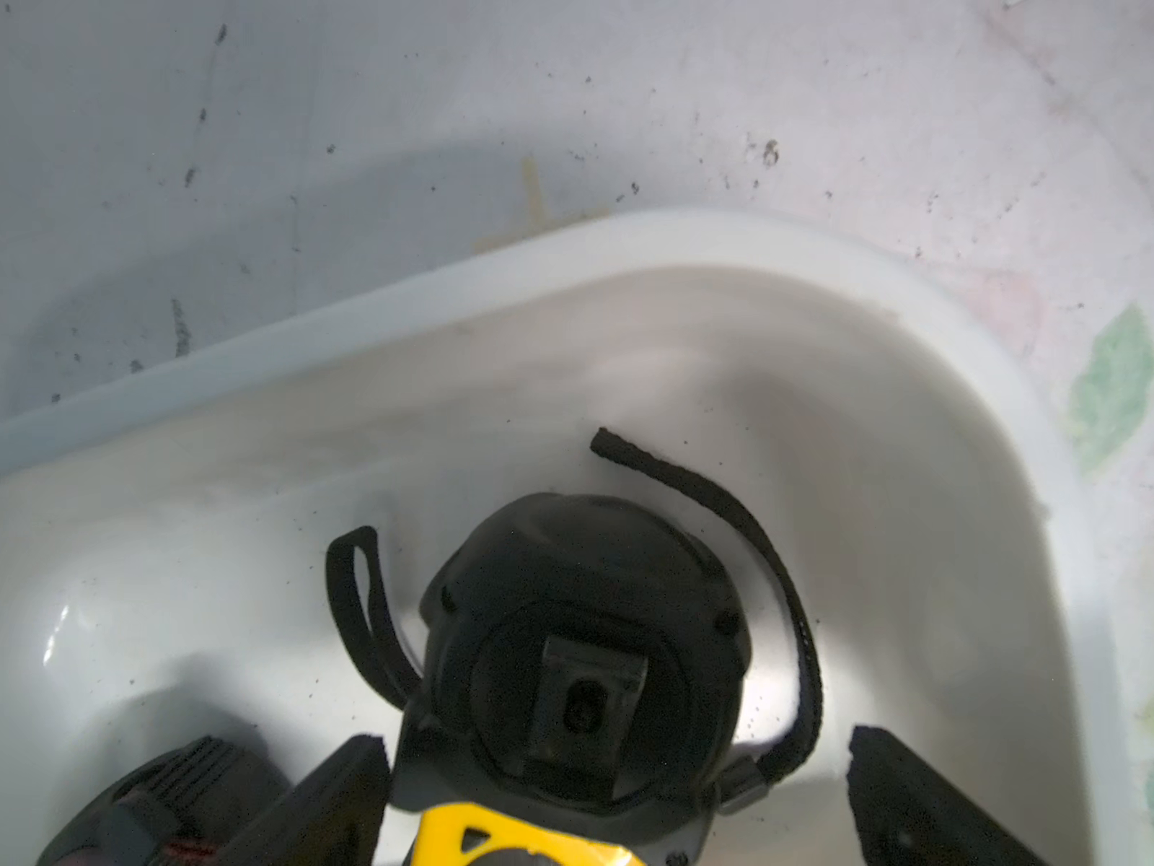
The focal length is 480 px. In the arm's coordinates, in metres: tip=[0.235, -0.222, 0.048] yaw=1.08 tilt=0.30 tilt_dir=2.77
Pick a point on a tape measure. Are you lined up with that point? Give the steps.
Tape measure: at (578, 660)
Going straight down, the gripper lands at: (616, 738)
Offset right in the picture: about -0.006 m
Offset up in the picture: about 0.020 m
Picture right, in the arm's axes = (cos(yaw), sin(yaw)) = (cos(1.08), sin(1.08)) = (0.471, 0.882)
Picture up, in the arm's axes = (-sin(yaw), cos(yaw)) = (-0.882, 0.471)
Move = offset right * picture right + offset up * picture up = -0.006 * (0.471, 0.882) + 0.020 * (-0.882, 0.471) = (-0.020, 0.004) m
Goal = tip + move = (0.235, -0.222) + (-0.020, 0.004) = (0.215, -0.218) m
Length of the move = sqrt((-0.020)^2 + 0.004^2) = 0.02040 m
Lined up (within 0.02 m)? 0.02040 >= 0.02, so no
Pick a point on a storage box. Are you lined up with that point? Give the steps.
Storage box: at (989, 420)
Going straight down, the gripper lands at: (616, 738)
Offset right in the picture: about 0.044 m
Offset up in the picture: about 0.061 m
Picture right, in the arm's axes = (cos(yaw), sin(yaw)) = (cos(1.08), sin(1.08)) = (0.471, 0.882)
Picture up, in the arm's axes = (-sin(yaw), cos(yaw)) = (-0.882, 0.471)
Move = offset right * picture right + offset up * picture up = 0.044 * (0.471, 0.882) + 0.061 * (-0.882, 0.471) = (-0.033, 0.068) m
Goal = tip + move = (0.235, -0.222) + (-0.033, 0.068) = (0.202, -0.154) m
Length of the move = sqrt((-0.033)^2 + 0.068^2) = 0.076 m
Lined up (within 0.02 m)? 0.076 >= 0.02, so no
